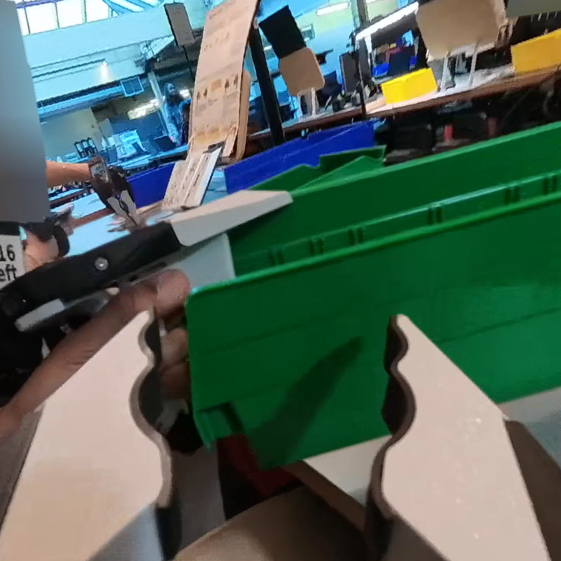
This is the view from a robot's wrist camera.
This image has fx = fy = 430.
Operator: When you look at this picture and think about how far things are from the camera, which would you say is nearer, the surface at x=485, y=115 or the surface at x=264, y=347? Format: JSON
Robot: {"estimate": "surface at x=264, y=347"}
Operator: Range to the surface at x=493, y=92 (meters)? Format: JSON
Robot: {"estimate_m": 1.93}
Operator: What's the distance from my viewpoint to the surface at x=384, y=138 (meters)? Format: JSON
Robot: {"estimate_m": 2.59}
Operator: How far from the camera would you say the surface at x=190, y=138 is (meters)? Format: JSON
Robot: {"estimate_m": 1.48}
Operator: The surface at x=559, y=301 is how far from the camera (meters)? Format: JSON
Robot: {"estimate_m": 0.18}
Operator: From the camera, how far is the surface at x=221, y=375 (meters)? Format: JSON
Robot: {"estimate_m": 0.16}
